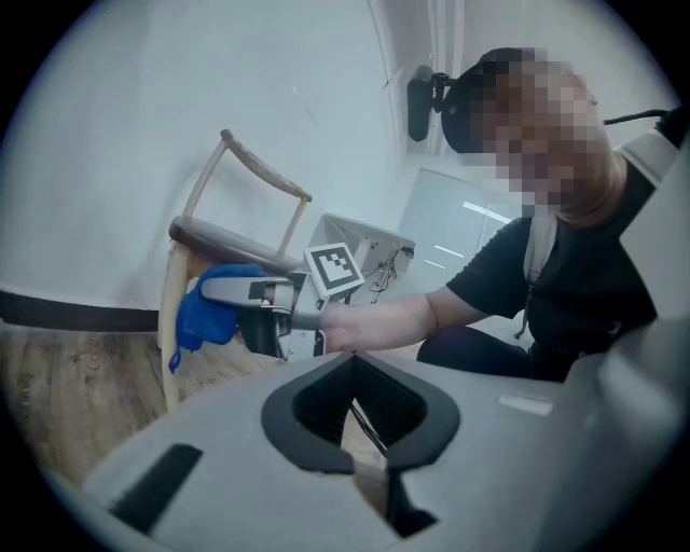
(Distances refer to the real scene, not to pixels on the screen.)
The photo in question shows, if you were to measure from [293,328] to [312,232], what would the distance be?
2.977 ft

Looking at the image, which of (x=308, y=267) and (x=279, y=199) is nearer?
(x=308, y=267)

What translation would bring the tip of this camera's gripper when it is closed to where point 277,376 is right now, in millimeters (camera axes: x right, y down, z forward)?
(-45, 0, -38)

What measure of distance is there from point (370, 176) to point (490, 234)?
1781 millimetres

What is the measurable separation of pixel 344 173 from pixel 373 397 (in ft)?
4.068

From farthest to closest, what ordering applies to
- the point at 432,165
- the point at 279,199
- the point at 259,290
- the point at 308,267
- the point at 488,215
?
1. the point at 432,165
2. the point at 488,215
3. the point at 279,199
4. the point at 308,267
5. the point at 259,290

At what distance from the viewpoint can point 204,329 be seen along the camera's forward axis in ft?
0.461

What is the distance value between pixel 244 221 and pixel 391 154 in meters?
1.895

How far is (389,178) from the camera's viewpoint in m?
1.884

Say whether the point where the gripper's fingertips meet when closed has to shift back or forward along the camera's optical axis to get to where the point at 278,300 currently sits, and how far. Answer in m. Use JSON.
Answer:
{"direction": "forward", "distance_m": 0.061}

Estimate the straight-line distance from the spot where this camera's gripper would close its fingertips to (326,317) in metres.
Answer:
0.089

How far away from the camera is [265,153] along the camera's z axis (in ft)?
1.703

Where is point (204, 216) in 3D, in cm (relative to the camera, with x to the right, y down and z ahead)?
(-48.7, -19.7, 42.3)

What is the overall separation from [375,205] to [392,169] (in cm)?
65.3

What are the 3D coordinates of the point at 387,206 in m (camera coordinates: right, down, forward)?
(0.544, -0.962, 2.162)

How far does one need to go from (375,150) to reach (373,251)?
3.324ft

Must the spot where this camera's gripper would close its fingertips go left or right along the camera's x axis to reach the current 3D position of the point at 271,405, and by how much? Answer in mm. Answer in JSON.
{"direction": "left", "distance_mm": 38}

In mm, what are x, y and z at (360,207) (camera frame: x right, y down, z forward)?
(109, -630, 1458)

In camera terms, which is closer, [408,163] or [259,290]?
[259,290]

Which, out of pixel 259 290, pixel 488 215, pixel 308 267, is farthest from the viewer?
pixel 488 215

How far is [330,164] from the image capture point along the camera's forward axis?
879mm

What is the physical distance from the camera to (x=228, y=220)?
1.671 feet

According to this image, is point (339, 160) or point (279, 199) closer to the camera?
point (279, 199)

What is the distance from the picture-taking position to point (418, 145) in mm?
2171

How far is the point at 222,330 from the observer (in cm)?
15.4

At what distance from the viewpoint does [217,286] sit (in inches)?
5.86

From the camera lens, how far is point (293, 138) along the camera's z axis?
590 millimetres
